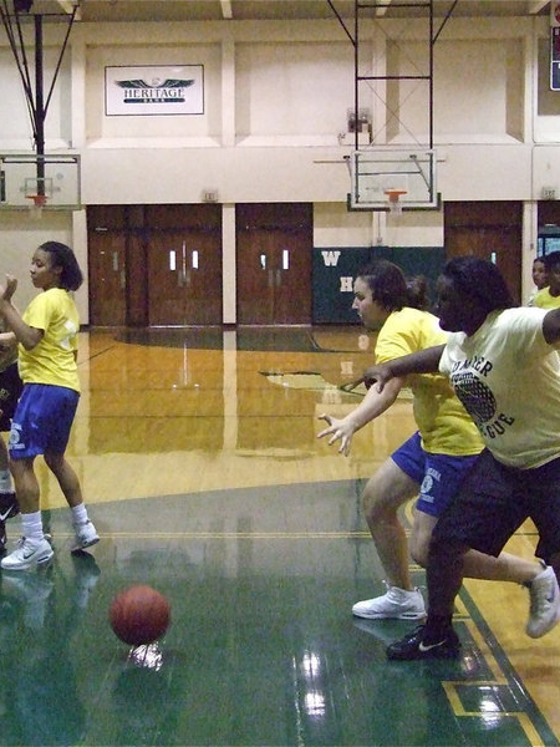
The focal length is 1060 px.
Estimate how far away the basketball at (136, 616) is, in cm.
429.3
